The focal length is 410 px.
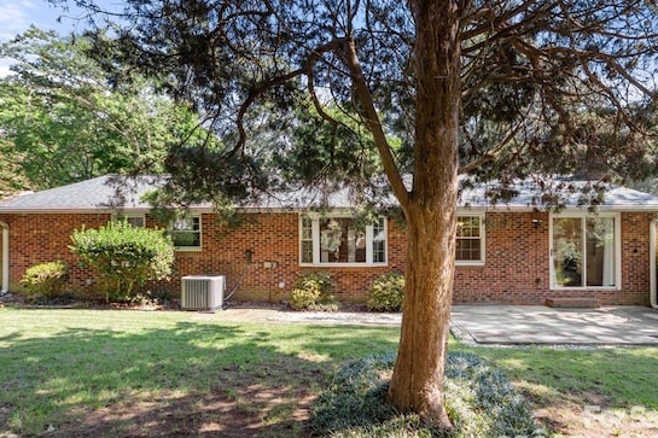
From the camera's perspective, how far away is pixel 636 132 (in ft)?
17.3

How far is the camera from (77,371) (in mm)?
5112

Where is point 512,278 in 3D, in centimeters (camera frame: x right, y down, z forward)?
(520, 168, 1157)

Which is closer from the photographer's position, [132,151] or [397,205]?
[397,205]

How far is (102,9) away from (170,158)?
1692mm

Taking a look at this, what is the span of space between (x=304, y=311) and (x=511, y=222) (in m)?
6.31

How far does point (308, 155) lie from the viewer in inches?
225

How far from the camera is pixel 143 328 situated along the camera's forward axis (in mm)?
7897

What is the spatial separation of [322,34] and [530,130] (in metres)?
3.47

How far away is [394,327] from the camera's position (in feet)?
28.0

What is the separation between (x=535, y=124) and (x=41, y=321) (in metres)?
9.91

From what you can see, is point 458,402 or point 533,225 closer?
point 458,402

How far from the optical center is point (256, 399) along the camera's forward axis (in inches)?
173

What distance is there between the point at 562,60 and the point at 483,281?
804 centimetres

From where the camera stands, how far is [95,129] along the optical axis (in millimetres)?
20499

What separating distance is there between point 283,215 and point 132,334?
5423 mm

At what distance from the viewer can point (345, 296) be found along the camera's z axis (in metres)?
11.6

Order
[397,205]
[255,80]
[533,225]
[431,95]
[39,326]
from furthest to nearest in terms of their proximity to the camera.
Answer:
[533,225] > [39,326] > [397,205] > [255,80] > [431,95]

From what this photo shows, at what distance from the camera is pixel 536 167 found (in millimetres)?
6298

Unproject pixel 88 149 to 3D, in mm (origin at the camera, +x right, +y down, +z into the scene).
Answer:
(-12574, -3660, 20986)

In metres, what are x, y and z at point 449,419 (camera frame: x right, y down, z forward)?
(1.07, 1.78, 3.61)

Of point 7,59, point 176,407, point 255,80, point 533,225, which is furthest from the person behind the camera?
point 7,59

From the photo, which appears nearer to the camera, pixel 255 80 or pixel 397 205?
pixel 255 80
